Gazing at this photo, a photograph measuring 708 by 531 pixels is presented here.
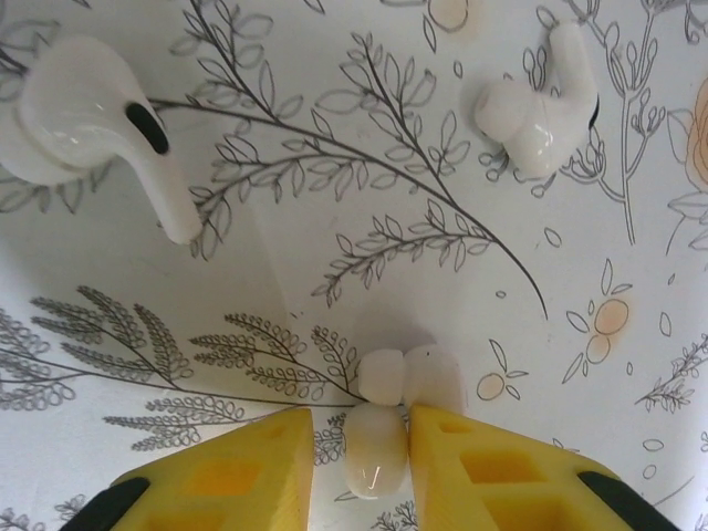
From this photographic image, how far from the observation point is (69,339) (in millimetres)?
76

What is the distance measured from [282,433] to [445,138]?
0.067m

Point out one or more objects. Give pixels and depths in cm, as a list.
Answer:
- white earbud [376,448]: 9.0 cm

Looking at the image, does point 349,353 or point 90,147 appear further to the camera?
point 349,353

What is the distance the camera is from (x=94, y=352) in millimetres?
78

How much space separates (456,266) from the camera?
0.100 metres

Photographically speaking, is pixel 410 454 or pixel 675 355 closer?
pixel 410 454

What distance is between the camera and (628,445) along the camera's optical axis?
0.141 metres

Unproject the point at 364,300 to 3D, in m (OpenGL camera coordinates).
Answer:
(0.002, -0.008, -0.095)

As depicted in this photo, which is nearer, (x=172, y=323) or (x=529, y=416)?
(x=172, y=323)

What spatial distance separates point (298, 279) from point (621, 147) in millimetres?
88

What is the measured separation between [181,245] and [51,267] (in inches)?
0.83

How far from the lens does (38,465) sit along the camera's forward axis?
0.261 ft

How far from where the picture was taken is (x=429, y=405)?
0.095 m

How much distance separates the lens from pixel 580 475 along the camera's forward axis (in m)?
0.063

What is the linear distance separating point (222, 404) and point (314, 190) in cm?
4.8

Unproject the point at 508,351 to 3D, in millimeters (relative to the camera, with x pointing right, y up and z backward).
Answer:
(39, -22, -113)

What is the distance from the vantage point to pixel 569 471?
0.064 m
